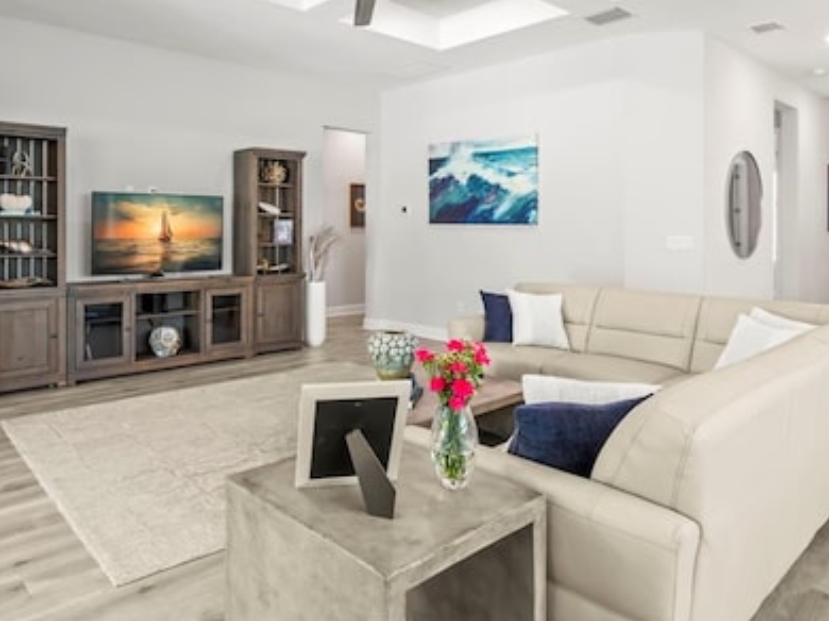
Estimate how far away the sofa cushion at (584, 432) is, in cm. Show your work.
Endpoints: (515, 410), (640, 403)
Real span ~ 33.7 cm
Apparent span = sqrt((640 - 515)**2 + (410 - 403)**2) = 125 px
Focal length ~ 650 px
Distance from the camera = focal length * real span / apparent span = 650 * 33.7 / 125 = 175.2 cm
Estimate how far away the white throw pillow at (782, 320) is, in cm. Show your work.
Endpoints: (749, 311), (809, 330)
Real span ~ 32.0 cm
Apparent span = sqrt((809 - 749)**2 + (330 - 311)**2) = 63 px
Distance from the camera = focal length * real span / apparent span = 650 * 32.0 / 63 = 330.2 cm
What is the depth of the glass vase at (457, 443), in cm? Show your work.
Endpoints: (456, 410), (451, 489)
Real span ~ 19.6 cm
Apparent span = sqrt((456 - 451)**2 + (489 - 410)**2) = 79 px
Distance from the camera = focal length * real span / apparent span = 650 * 19.6 / 79 = 161.3 cm
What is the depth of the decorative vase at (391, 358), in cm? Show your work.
Endpoints: (391, 330), (391, 380)
Real span ~ 25.1 cm
Apparent span = 380 - 330 = 50 px
Distance from the camera = focal length * real span / apparent span = 650 * 25.1 / 50 = 326.3 cm
